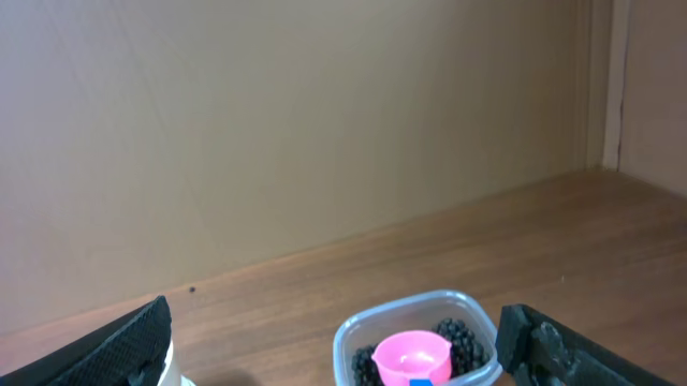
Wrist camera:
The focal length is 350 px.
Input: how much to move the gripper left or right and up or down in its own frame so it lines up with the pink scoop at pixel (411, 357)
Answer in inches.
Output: It's 2.9 in right and 9.3 in down.
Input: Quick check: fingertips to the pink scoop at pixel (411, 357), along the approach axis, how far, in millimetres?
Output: Looks like 186 mm.
